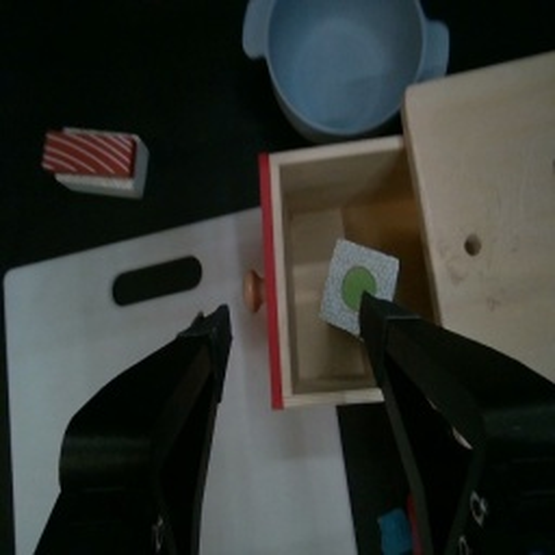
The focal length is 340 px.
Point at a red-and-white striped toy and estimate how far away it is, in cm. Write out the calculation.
Pixel: (96, 157)
Edge pixels: (42, 156), (145, 167)
Size in the image = √((145 - 42)² + (167 - 156)²) = 104 px
Real size ≈ 9.4 cm
Distance = focal length × real size / size in the image = 340 × 9.4 / 104 = 30.7 cm
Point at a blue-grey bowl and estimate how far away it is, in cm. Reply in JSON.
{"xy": [347, 55], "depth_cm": 32.9}
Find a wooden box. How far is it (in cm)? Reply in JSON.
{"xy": [488, 174], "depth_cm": 19.1}
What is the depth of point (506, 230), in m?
0.19
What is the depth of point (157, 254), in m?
0.32
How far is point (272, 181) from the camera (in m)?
0.22
